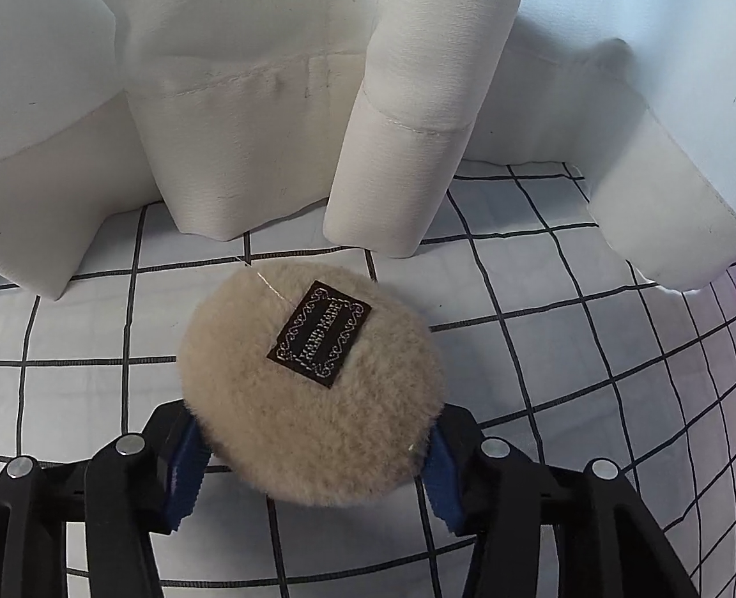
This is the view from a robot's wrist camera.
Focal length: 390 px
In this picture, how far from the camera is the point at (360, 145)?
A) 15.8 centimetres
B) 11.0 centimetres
B)
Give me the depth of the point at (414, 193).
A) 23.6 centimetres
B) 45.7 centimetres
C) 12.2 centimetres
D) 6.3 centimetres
C)
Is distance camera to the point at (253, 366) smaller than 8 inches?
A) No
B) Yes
B)
